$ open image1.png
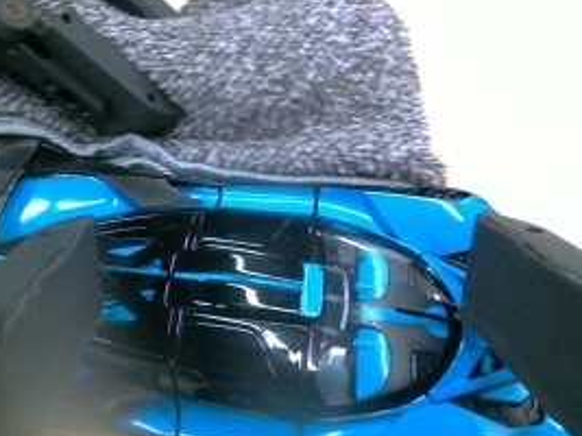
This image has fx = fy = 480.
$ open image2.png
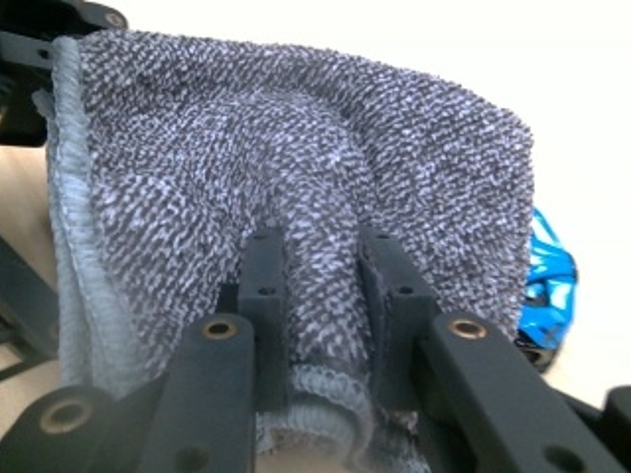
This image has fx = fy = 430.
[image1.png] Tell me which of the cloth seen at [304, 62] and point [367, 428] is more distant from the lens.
the cloth seen at [304, 62]
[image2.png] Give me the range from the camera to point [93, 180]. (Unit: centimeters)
around 8.5 centimeters
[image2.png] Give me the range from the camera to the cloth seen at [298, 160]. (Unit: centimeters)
around 9.9 centimeters
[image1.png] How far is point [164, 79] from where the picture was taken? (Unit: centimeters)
around 11.9 centimeters
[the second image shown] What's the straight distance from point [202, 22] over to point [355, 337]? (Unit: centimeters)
around 21.3 centimeters
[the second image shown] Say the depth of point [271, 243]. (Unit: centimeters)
around 8.3 centimeters
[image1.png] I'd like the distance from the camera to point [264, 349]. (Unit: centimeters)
around 9.1 centimeters
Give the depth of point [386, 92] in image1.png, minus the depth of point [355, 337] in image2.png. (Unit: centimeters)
4.7 centimeters
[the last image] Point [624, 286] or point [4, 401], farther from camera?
point [624, 286]
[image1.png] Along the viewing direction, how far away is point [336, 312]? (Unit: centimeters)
around 9.6 centimeters
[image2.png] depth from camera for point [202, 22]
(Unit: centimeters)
around 22.8 centimeters
